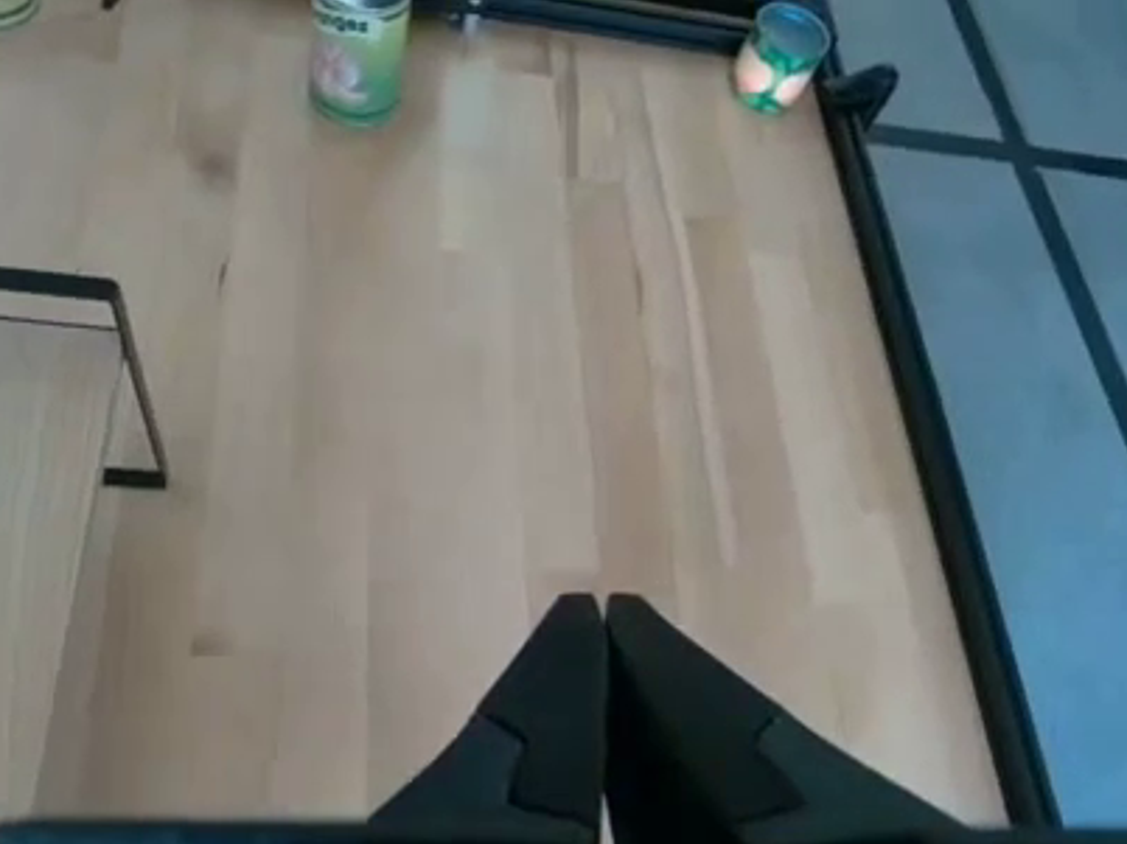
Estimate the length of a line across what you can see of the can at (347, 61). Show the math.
True size ≈ 6.3 cm
Edges: (312, 61), (402, 61)
Size in the image = 402 - 312 = 90 px
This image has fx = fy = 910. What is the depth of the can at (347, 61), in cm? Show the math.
Depth = focal length · true size / size in the image = 910 · 6.3 / 90 = 63.7 cm
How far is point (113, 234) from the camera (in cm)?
58.8
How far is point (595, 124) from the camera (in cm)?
72.5
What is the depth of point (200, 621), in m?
0.495
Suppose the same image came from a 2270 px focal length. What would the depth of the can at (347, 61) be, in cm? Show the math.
Depth = focal length · true size / size in the image = 2270 · 6.3 / 90 = 158.9 cm
